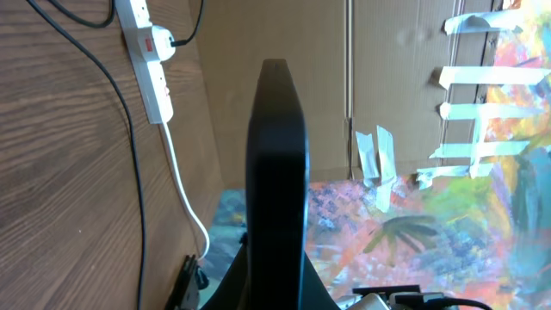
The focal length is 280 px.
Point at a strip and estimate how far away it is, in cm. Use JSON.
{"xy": [500, 21], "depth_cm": 81.0}
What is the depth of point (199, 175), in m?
0.714
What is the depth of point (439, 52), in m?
0.844
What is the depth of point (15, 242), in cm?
22.7
